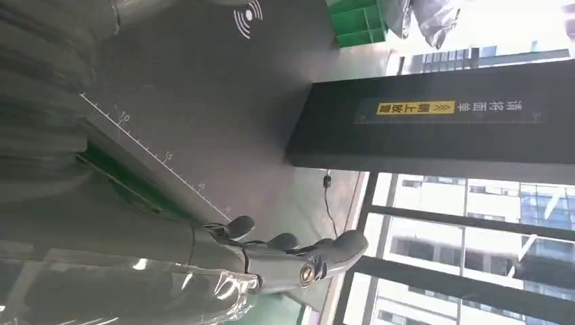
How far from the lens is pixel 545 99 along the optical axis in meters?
0.290

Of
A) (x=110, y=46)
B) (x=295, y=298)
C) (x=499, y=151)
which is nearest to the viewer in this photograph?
(x=110, y=46)

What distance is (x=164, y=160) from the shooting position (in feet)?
0.791

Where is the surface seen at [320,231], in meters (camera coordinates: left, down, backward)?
(-0.058, 0.118, -0.522)

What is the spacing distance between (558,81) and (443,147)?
131 mm

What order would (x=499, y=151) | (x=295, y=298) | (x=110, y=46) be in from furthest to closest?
(x=295, y=298) → (x=499, y=151) → (x=110, y=46)

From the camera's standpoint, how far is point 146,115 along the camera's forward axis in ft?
0.737

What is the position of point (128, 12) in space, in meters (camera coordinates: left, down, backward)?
(0.113, -0.108, -0.206)

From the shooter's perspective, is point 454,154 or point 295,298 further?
point 295,298

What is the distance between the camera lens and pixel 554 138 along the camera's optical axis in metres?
0.265

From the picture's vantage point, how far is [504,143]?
0.922 feet

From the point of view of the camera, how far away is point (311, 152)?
0.376m

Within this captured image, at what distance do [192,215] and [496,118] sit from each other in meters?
0.319

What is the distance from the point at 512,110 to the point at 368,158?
151 millimetres

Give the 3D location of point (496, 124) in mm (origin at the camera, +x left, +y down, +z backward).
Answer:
(-211, -40, -294)

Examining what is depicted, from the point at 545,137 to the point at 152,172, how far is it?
1.148 ft

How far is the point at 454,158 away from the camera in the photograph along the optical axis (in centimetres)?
29.3

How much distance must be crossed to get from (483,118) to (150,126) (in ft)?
1.055

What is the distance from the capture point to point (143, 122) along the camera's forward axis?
0.731ft

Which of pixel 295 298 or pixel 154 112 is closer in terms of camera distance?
pixel 154 112

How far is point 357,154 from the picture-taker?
0.346 metres

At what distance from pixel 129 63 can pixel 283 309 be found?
0.425m
